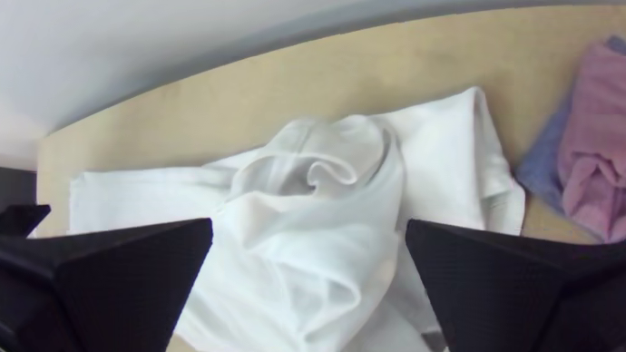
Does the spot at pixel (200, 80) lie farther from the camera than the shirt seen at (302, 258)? Yes
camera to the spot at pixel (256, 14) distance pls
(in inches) Roughly 11 inches
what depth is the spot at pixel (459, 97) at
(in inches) Roughly 8 inches
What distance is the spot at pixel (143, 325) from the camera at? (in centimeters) Roughly 6 centimeters
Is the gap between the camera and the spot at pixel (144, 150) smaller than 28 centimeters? No
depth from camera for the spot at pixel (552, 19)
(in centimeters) Roughly 18 centimeters
